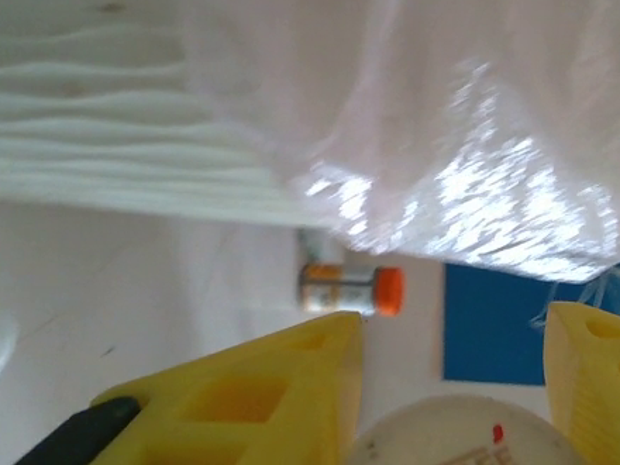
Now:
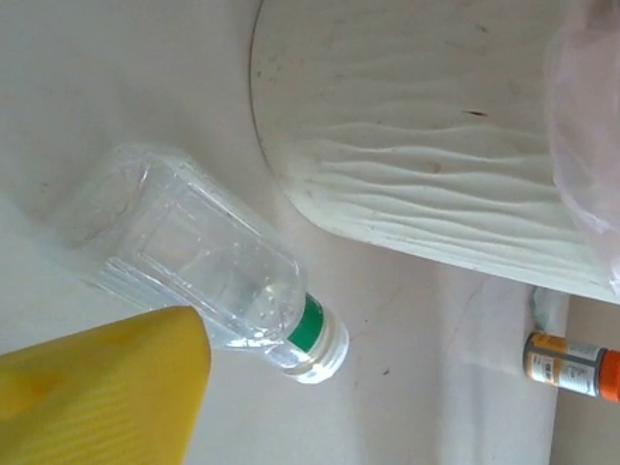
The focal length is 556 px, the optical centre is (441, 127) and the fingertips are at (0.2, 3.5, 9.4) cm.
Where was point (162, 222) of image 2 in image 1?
out of view
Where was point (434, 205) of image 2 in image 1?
[87, 141]
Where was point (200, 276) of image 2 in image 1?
out of view
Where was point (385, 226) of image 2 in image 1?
[37, 178]
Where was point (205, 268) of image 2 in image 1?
out of view
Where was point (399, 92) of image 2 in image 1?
out of view
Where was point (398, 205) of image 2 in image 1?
[38, 148]
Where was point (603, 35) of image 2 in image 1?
out of view
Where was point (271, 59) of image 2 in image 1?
out of view
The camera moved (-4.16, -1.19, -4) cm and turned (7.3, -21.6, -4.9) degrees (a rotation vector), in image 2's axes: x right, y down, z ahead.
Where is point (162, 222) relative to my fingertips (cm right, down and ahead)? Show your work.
Match in image 1: out of view, so can't triangulate
Depth by eye ≈ 21.6 cm
Right of the camera ≈ -11.0 cm
Down from the camera ≈ 3.7 cm
Offset = (right, down, depth) − fingertips = (-11.0, 3.7, 21.6) − (0.2, 3.5, 9.4) = (-11.2, 0.2, 12.2) cm
Is that point where the fingertips would close? no
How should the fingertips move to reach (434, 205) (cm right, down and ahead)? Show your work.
Match in image 1: (87, 141)
Lens distortion: small
Without the rotation = (87, 141) rotated by (-7.3, 21.6, 4.9) degrees = (330, 188)
Parallax in x = 330 − 434 = -104 px
Pixels from centre = 330 − 441 = -111 px
Depth = (focal length × move right − pixels from centre × move ahead) / parallax = (556 × (-4.16) − (-111) × (-4)) / (-104) = (-2312.96 − 444) / (-104) = -2756.96 / (-104) = 26.5 cm
Right of the camera = (x − centre x) × depth / focal length = (434 − 441) × 26.5 / 556 = -0.3 cm
Down from the camera = (y − centre y) × depth / focal length = (205 − 127) × 26.5 / 556 = 3.7 cm
Offset = (right, down, depth) − fingertips = (-0.3, 3.7, 26.5) − (0.2, 3.5, 9.4) = (-0.5, 0.2, 17.1) cm
Is that point where the fingertips would close? no
